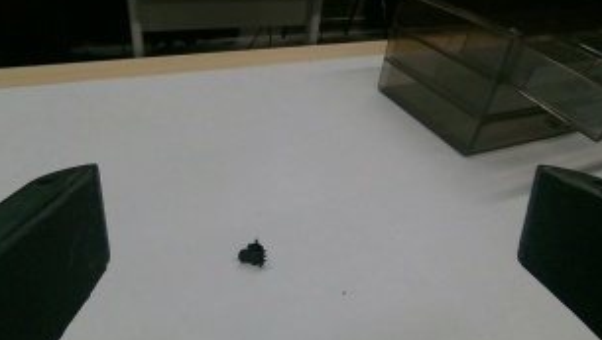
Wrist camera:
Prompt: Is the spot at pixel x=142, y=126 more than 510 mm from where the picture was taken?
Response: no

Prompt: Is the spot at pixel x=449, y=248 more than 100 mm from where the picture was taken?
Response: yes

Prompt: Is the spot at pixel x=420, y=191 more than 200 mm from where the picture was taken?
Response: yes

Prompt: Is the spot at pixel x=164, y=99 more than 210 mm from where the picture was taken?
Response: yes

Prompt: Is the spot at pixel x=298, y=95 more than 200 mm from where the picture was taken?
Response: yes

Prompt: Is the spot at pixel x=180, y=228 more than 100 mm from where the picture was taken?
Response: yes

